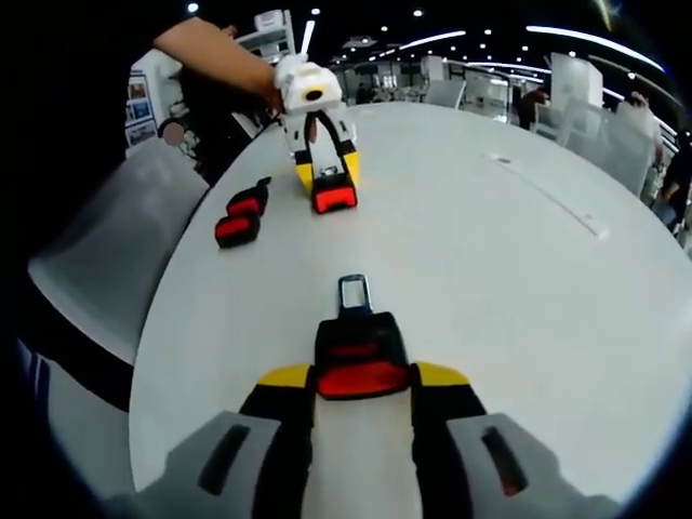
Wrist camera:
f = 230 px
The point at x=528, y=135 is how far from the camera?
Depth: 0.578 meters.
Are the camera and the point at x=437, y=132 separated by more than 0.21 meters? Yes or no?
yes
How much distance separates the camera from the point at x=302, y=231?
The depth is 0.241 meters.
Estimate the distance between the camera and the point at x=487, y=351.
Estimated at 0.122 meters.
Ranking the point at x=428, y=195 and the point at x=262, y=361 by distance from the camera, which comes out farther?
The point at x=428, y=195 is the farther one.
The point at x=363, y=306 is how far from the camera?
Looks like 0.152 meters.
